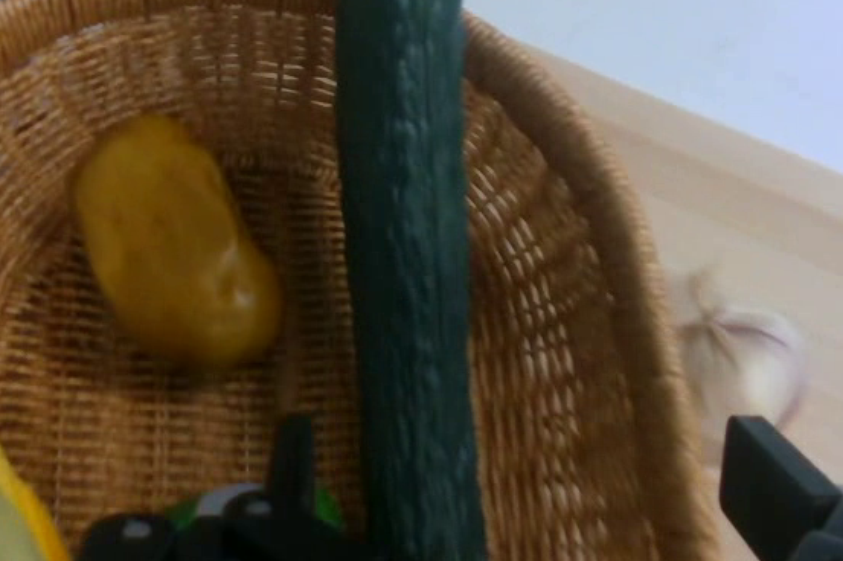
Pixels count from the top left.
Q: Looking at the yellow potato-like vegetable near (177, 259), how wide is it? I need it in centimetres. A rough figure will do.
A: Approx. 5 centimetres.
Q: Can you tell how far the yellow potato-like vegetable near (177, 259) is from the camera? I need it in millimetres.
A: Approx. 282 millimetres.
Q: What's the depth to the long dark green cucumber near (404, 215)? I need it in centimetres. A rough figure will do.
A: Approx. 26 centimetres.
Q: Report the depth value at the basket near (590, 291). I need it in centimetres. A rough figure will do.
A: Approx. 29 centimetres.
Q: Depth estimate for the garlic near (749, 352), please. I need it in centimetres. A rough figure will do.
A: Approx. 30 centimetres.
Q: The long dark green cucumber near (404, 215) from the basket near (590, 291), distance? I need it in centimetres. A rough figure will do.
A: Approx. 7 centimetres.
